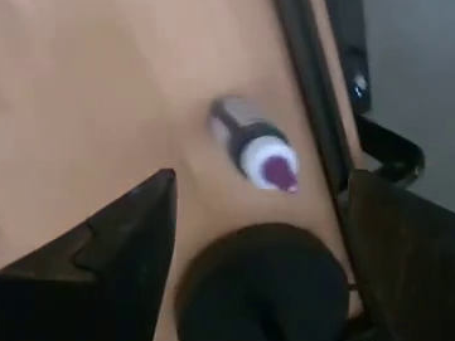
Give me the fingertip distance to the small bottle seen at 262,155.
The small bottle seen at 262,155 is 11.0 cm away.
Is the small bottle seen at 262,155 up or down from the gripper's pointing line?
You'd move down.
